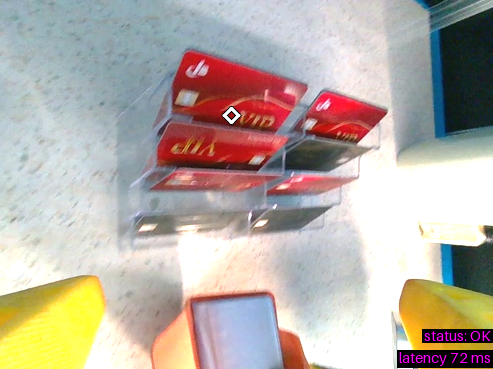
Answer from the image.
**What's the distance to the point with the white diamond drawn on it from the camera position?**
Approx. 0.184 m

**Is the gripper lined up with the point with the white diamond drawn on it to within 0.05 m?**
Yep

